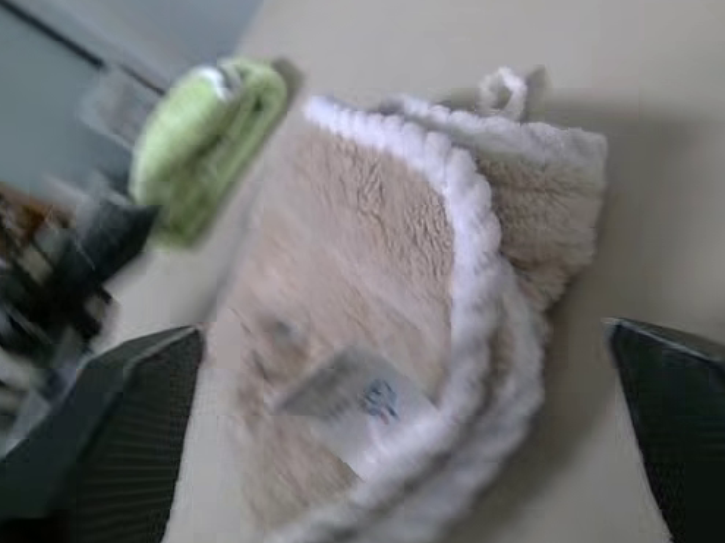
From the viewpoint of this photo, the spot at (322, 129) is 7in away.
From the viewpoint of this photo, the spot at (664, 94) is 6in away.
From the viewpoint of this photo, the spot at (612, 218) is 5in away.
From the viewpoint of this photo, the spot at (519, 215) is 5in away.
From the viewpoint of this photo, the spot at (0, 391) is 12in away.
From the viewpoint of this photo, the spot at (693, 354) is 3in away.
